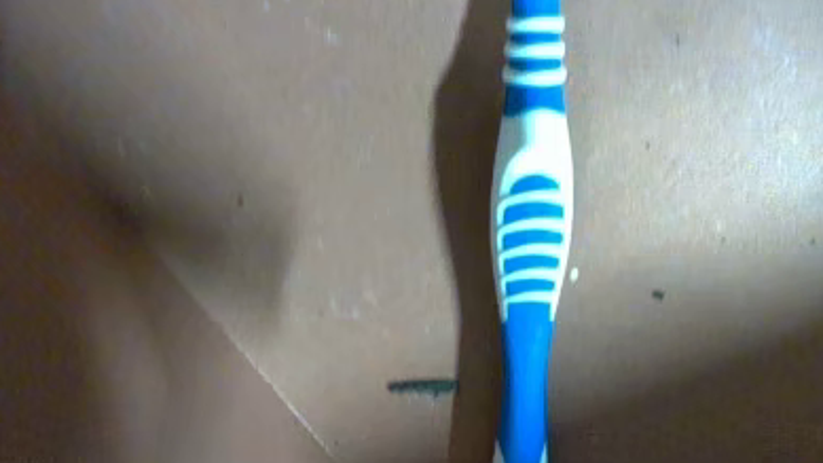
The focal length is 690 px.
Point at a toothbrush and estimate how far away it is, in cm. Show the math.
Location: (532, 176)
Opposite edges: (491, 244), (567, 245)
Size in the image = √((567 - 491)² + (245 - 244)²) = 76 px
True size ≈ 1.3 cm
Depth = focal length · true size / size in the image = 690 · 1.3 / 76 = 11.8 cm
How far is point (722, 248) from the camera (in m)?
0.12
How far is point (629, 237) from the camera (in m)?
0.12
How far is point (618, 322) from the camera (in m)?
0.14
